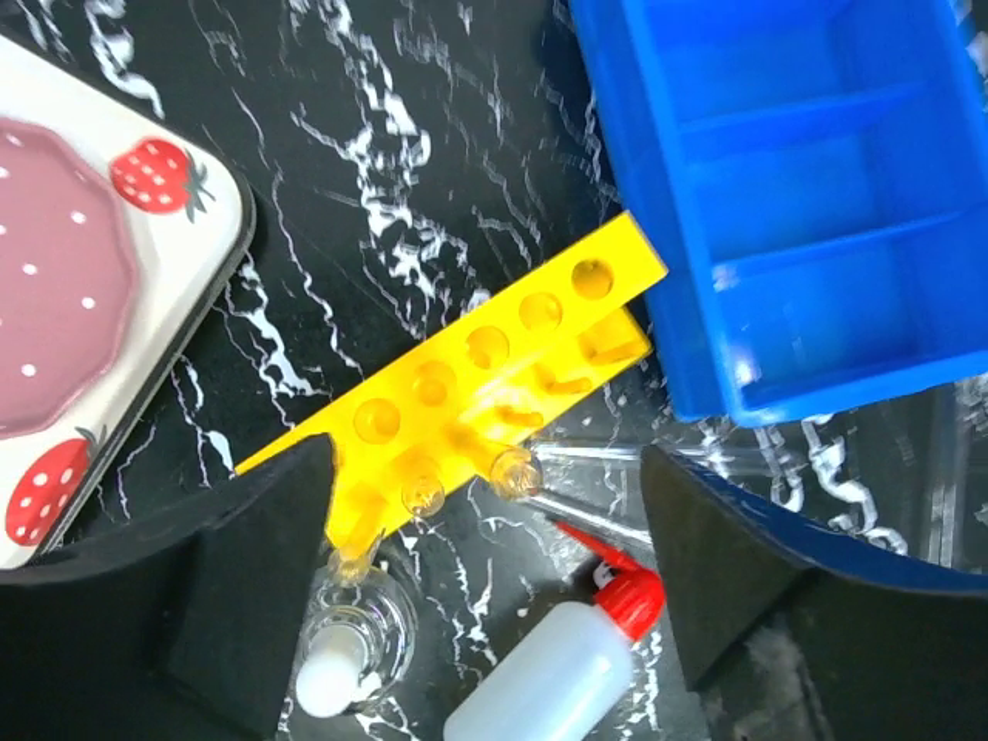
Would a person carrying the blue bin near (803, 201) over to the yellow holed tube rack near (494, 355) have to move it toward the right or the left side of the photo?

left

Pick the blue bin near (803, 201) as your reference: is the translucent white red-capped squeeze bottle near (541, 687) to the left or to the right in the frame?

left

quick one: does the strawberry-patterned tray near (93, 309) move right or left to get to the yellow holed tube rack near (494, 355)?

right

